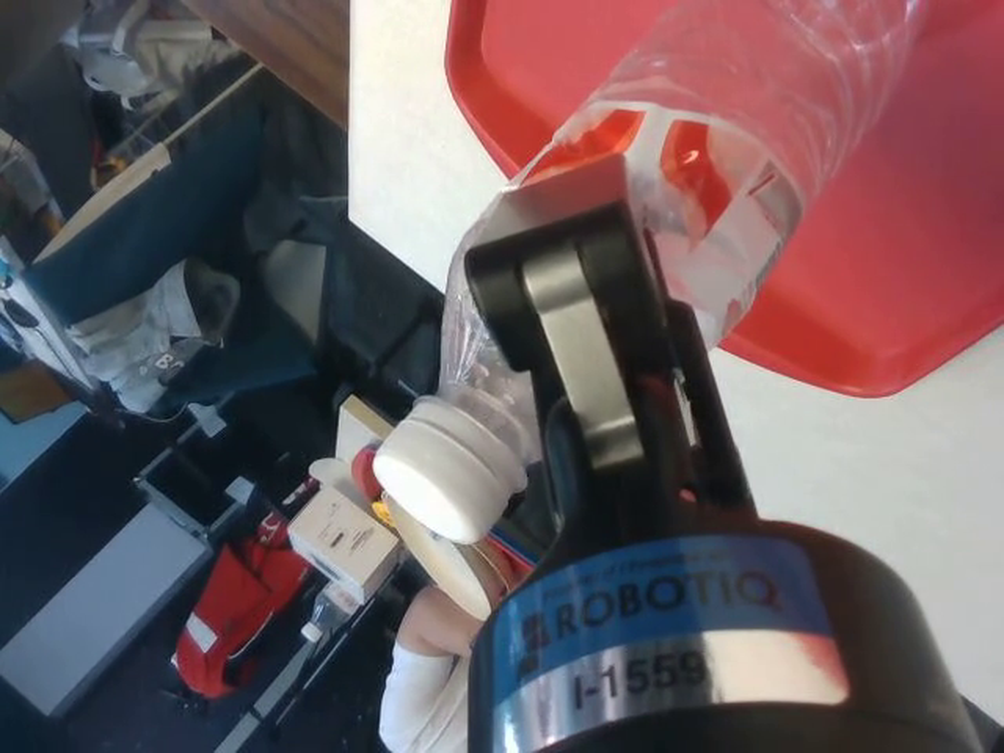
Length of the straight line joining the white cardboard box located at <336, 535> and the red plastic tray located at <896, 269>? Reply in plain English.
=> The vector from the white cardboard box located at <336, 535> to the red plastic tray located at <896, 269> has a length of 45.4 inches.
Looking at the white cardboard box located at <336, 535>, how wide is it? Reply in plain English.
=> Measured across, the white cardboard box located at <336, 535> comes to 6.6 inches.
